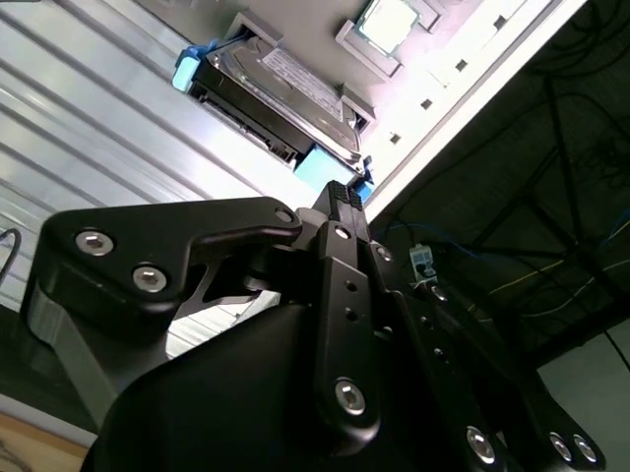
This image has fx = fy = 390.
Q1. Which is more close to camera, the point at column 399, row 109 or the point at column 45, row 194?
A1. point at column 399, row 109

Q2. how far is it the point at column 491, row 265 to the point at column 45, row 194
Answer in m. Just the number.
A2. 1.339

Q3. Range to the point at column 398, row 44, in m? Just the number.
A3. 0.297

